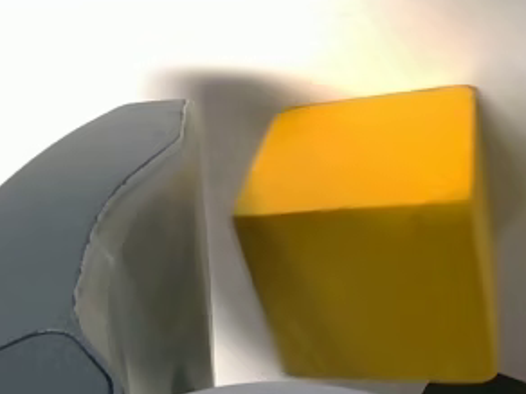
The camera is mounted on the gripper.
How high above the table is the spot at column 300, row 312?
It's 1.7 in up.
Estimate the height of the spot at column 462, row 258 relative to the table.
Its height is 1.6 in.
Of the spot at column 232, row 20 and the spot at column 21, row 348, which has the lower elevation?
The spot at column 232, row 20 is lower.
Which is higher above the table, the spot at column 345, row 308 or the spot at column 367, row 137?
It's the spot at column 345, row 308.
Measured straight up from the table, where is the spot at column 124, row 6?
It's 0.0 in up.
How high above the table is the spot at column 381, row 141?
It's 0.8 in up.
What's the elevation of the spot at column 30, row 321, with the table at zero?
Its height is 3.5 in.
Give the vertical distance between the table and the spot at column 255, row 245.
Its height is 1.6 in.
